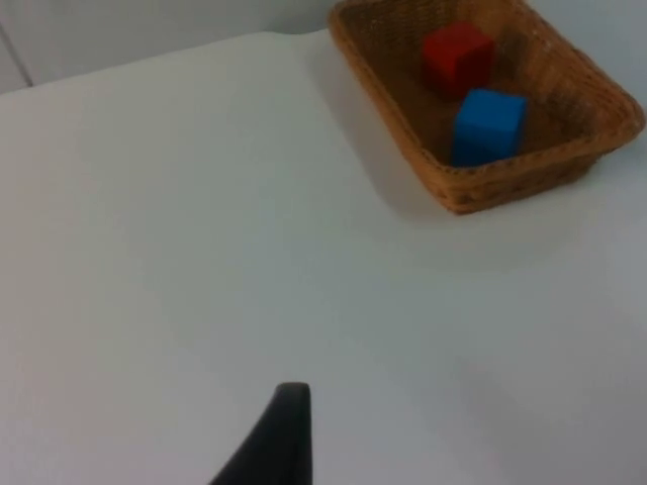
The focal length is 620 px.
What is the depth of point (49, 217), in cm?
56.2
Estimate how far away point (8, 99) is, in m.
0.69
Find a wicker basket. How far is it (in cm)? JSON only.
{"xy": [582, 115], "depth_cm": 56.2}
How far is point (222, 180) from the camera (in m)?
0.58
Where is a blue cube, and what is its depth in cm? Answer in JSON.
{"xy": [488, 125], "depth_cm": 51.3}
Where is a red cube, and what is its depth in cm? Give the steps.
Location: (457, 51)
Opposite edges: (458, 22), (458, 98)
Size in the image = 98 - 22 = 76 px
Physical size ≈ 7.3 cm
Distance from the camera = focal length * physical size / size in the image = 620 * 7.3 / 76 = 59.6 cm
